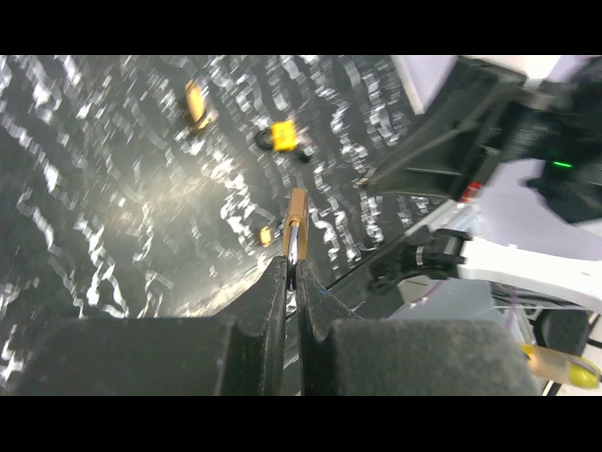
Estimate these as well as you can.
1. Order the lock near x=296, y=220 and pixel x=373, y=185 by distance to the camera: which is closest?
I'd say the lock near x=296, y=220.
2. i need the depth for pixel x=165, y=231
Its depth is about 45.1 cm.
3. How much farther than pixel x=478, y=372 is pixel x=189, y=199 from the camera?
That's about 44.0 cm.
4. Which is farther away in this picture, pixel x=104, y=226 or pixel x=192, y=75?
Probably pixel x=192, y=75.
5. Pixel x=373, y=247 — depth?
63.3 cm or so.
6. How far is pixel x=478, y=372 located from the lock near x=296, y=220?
12.1 cm
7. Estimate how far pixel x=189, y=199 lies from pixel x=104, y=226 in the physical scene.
Estimated: 11.9 cm.
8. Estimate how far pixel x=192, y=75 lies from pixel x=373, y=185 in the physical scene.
39.5 cm
